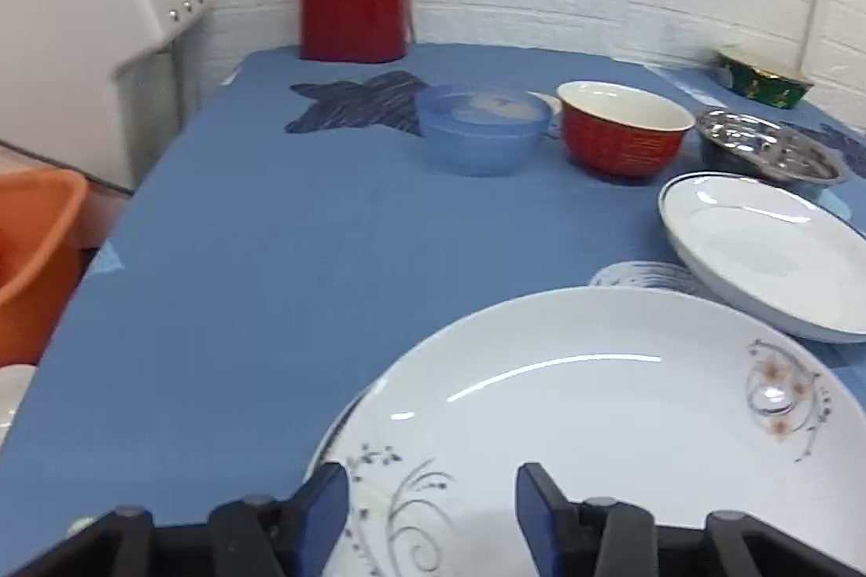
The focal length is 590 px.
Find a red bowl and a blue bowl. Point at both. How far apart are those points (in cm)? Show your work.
Red bowl: at (619, 131), depth ≈ 37.8 cm
Blue bowl: at (479, 131), depth ≈ 37.6 cm
Gap across the image ≈ 9.7 cm
Depth gap = 37.8 - 37.6 = 0.2 cm
Total distance = √(gap across the image² + depth gap²) = √(9.7² + 0.2²) = 9.7 cm
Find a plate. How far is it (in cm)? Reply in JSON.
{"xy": [780, 259], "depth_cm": 34.9}
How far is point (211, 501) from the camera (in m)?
0.195
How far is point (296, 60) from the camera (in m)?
0.656
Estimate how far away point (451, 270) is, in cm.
31.6
